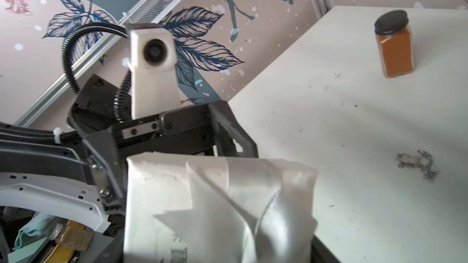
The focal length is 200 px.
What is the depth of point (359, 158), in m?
0.34
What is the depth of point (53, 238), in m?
0.62
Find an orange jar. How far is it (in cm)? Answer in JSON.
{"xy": [392, 28], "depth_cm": 32.6}
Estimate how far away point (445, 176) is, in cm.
26.2
